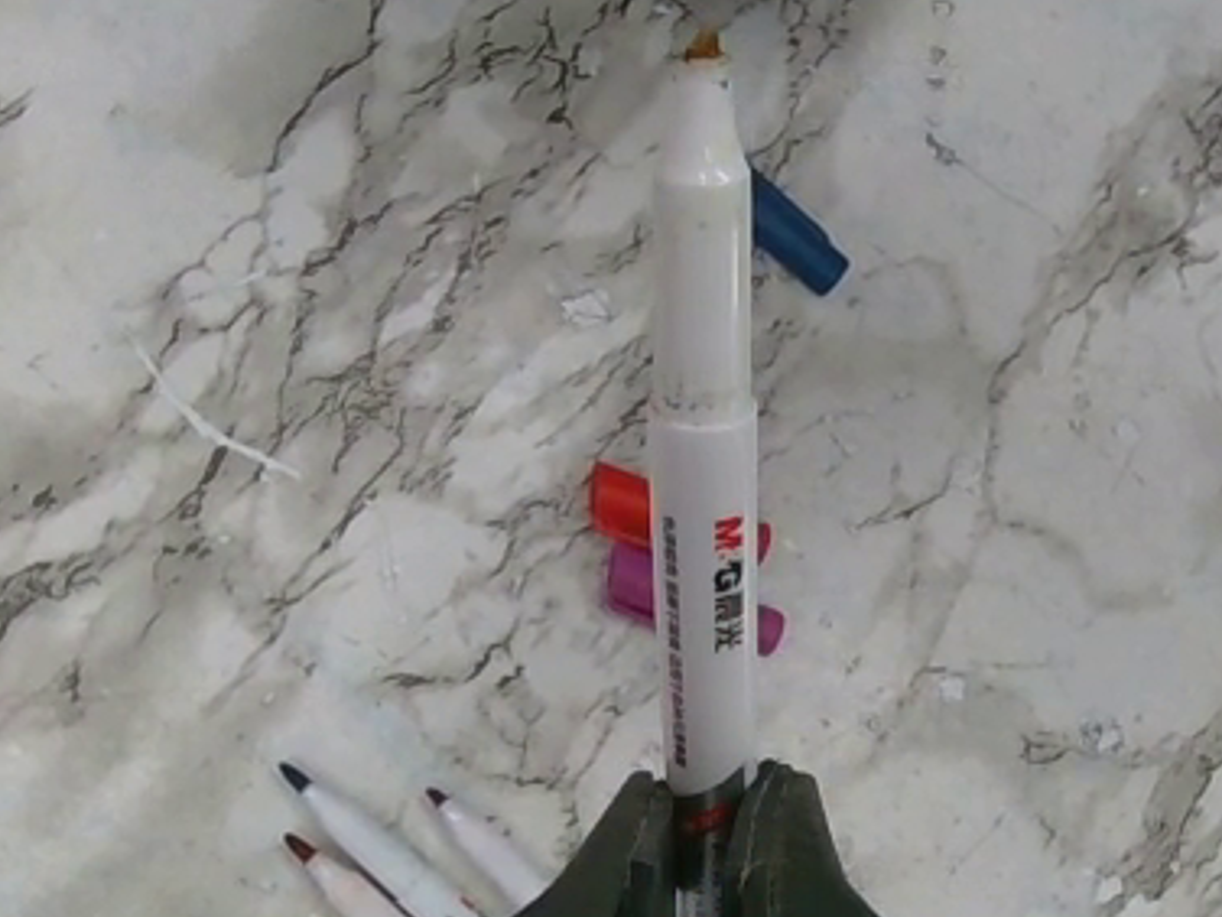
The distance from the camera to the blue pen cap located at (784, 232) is 11 inches.
